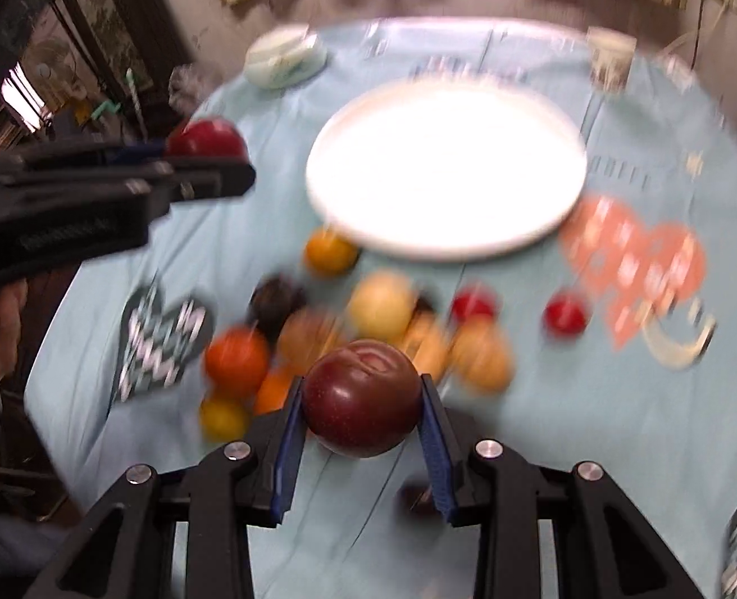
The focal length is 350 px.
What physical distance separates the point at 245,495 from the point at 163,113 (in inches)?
71.38

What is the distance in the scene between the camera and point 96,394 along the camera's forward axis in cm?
26.2

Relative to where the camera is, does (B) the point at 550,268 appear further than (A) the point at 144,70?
No

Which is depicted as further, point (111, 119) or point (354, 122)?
point (111, 119)

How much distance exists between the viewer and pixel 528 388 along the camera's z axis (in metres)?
0.201

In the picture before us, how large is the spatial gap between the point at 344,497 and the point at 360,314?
0.116 metres

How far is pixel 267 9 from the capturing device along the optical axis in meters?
0.935

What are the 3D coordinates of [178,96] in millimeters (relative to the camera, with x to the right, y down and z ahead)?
(-733, -784, 1016)

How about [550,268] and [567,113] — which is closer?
[550,268]

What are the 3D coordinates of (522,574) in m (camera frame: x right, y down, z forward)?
(0.026, 0.046, 0.039)

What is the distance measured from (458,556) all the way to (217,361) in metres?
0.191

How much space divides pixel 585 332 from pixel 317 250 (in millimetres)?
204

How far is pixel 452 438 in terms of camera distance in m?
0.081

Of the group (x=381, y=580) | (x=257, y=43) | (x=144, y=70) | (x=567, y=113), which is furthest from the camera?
(x=144, y=70)

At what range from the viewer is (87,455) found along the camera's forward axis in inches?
9.17

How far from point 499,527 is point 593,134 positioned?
0.398m

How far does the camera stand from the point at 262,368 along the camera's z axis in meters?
0.209

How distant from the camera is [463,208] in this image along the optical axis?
10.67 inches

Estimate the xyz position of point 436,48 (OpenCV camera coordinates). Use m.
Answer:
(0.111, -0.404, 0.441)

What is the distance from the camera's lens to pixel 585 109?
0.310 metres

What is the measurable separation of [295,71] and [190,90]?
2.701 ft

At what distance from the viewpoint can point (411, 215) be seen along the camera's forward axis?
279mm

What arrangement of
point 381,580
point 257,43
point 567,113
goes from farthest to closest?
point 257,43 > point 567,113 > point 381,580
